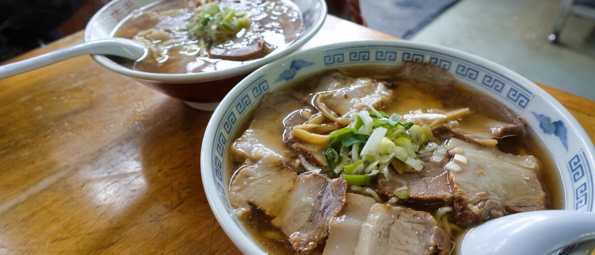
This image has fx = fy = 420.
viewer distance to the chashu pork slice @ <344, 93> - 242 mm
